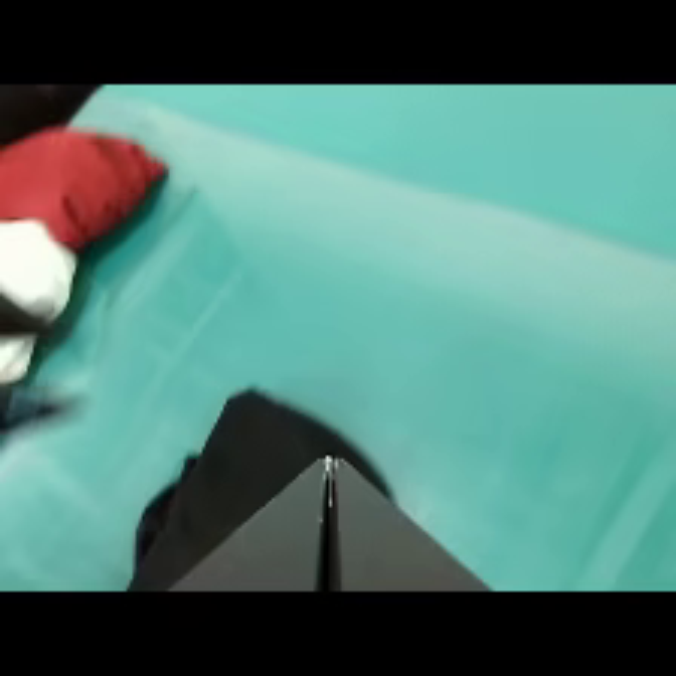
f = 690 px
From the camera's viewpoint, is the point at (647, 520) closer in than the point at (122, 188)?
Answer:
yes
Checking: how far is the point at (599, 493) from my camera right now?
Answer:
56.2 centimetres
Work out how far the point at (357, 261) is from the camera's viewpoint.
Answer:
73.7 centimetres
